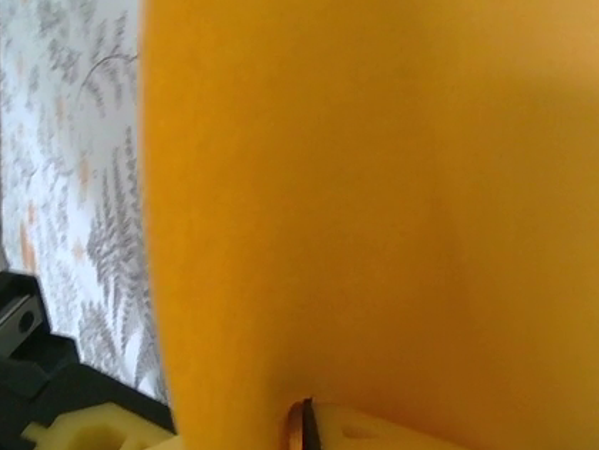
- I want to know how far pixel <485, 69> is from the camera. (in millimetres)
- In this image, the depth of pixel <485, 69> is roughly 72 millimeters.
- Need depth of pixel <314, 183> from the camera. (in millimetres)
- The camera is separated from pixel <314, 183> by 92 millimeters.
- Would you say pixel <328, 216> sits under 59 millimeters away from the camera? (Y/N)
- N
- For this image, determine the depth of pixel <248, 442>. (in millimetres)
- The picture puts pixel <248, 442> at a depth of 73 millimeters.
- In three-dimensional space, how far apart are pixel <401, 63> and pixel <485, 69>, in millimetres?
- distance from pixel <401, 63> to pixel <485, 69> is roughly 14 millimeters
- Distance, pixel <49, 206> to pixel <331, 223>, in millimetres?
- The distance of pixel <49, 206> from pixel <331, 223> is about 296 millimeters.
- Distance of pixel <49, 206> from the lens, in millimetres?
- Pixel <49, 206> appears at a camera distance of 340 millimeters.
